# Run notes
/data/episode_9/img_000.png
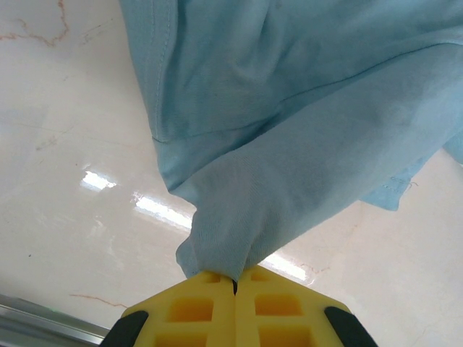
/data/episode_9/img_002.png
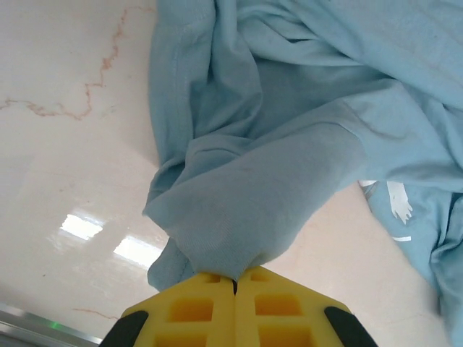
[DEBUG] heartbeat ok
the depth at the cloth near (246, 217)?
Approximately 99 mm.
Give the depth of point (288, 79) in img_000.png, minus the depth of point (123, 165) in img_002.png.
-56 mm.
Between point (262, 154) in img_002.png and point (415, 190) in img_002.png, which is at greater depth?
Point (415, 190) in img_002.png.
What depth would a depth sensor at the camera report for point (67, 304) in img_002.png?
Approximately 220 mm.
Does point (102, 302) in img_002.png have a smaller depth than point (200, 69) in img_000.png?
No.
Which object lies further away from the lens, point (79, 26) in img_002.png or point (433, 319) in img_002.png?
Point (433, 319) in img_002.png.
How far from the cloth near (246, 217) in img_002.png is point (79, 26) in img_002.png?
Approximately 188 mm.
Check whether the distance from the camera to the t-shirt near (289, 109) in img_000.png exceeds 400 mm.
No.
